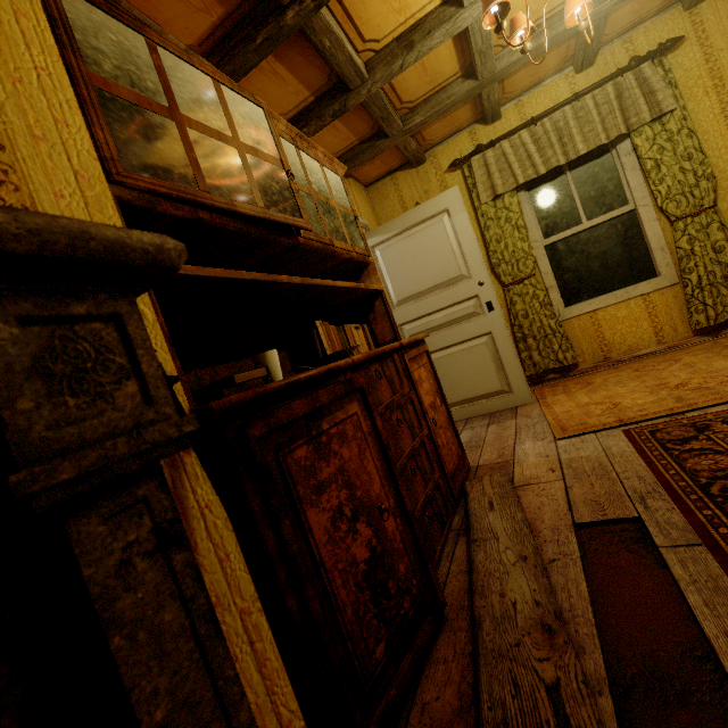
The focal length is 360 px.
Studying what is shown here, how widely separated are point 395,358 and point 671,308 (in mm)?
3295

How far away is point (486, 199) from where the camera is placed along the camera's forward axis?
152 inches

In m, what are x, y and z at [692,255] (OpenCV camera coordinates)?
(2.97, -0.98, 3.29)

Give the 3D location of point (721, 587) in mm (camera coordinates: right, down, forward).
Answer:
(992, 620, 1010)

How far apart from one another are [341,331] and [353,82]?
188 cm

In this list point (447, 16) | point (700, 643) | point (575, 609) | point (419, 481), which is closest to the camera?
point (700, 643)

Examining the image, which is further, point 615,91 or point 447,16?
point 615,91

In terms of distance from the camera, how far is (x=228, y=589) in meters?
0.72

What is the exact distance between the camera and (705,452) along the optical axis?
165cm

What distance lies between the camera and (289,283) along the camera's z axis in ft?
4.89

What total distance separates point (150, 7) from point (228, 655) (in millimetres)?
2676

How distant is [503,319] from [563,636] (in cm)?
270

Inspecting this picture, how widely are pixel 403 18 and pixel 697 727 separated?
344cm

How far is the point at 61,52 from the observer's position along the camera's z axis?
2.94 ft

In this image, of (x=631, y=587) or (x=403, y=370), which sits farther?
(x=403, y=370)

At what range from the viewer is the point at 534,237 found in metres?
3.86

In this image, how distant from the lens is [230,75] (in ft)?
7.17

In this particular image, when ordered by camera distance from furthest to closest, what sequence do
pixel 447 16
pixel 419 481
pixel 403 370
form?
pixel 447 16 > pixel 403 370 > pixel 419 481

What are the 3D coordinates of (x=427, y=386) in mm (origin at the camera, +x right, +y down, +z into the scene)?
(379, 133, 2188)

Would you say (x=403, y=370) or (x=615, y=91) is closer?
(x=403, y=370)

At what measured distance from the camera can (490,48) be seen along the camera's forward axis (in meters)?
2.75

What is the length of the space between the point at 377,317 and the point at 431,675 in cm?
190

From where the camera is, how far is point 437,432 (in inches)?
82.0
